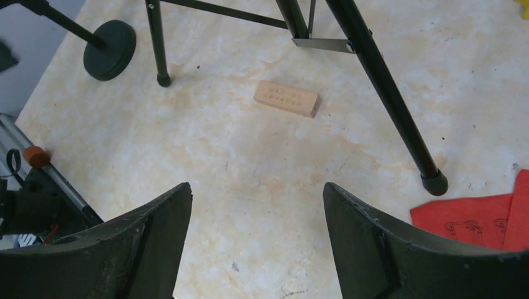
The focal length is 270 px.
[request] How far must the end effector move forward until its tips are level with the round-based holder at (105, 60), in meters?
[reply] 0.323 meters
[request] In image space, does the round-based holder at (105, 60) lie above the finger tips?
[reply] yes
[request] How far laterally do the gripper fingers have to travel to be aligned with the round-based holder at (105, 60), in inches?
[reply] left 10.2 inches
